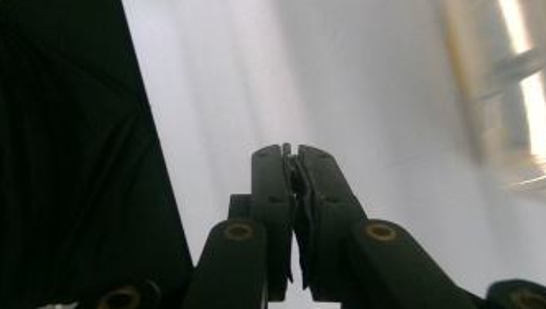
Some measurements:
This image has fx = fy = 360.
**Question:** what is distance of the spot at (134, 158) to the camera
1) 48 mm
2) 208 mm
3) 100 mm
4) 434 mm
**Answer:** 4

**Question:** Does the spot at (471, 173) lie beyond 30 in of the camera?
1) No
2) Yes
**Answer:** 1

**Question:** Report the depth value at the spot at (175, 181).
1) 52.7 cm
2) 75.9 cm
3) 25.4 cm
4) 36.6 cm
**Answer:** 4

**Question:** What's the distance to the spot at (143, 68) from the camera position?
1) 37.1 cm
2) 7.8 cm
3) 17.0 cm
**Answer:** 1

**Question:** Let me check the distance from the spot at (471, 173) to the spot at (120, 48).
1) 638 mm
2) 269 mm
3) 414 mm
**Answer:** 3

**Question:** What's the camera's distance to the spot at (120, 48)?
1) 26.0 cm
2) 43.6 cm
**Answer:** 2

